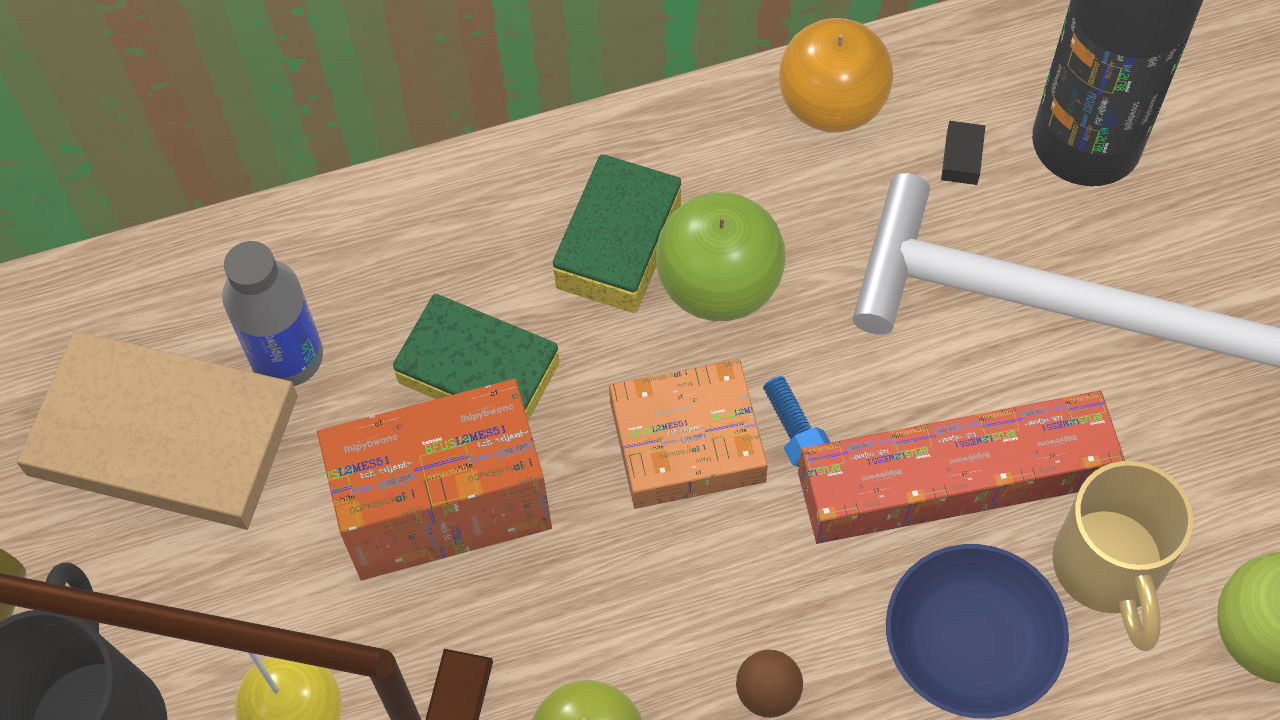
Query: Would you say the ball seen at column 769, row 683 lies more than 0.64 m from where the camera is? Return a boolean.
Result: True
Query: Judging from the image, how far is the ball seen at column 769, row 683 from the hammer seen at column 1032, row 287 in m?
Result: 0.32 m.
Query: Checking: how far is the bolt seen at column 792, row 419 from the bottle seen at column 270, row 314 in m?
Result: 0.33 m.
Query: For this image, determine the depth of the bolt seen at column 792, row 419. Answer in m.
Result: 1.22 m.
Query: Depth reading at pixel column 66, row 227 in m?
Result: 1.65 m.
